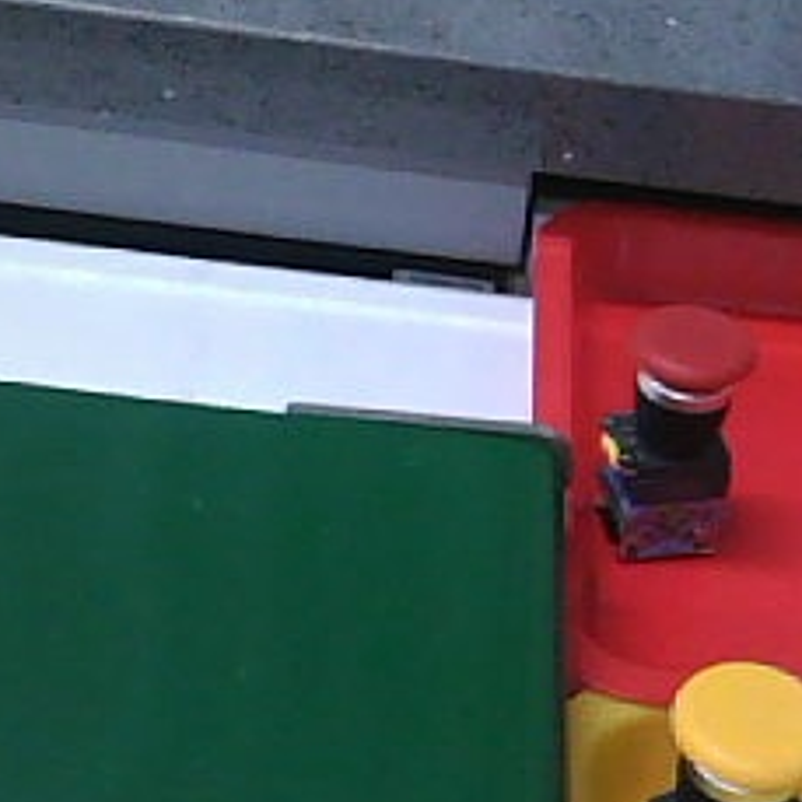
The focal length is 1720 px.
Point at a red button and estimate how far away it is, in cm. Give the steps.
Pixel: (702, 351)
Edge pixels: (635, 350), (754, 350)
Size in the image = 754 - 635 = 119 px
Physical size ≈ 3.5 cm
Depth = focal length · physical size / size in the image = 1720 · 3.5 / 119 = 50.6 cm
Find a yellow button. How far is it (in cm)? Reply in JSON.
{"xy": [747, 719], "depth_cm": 39.8}
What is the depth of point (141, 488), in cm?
44.3
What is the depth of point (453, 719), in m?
0.40
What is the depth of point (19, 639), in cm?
40.0
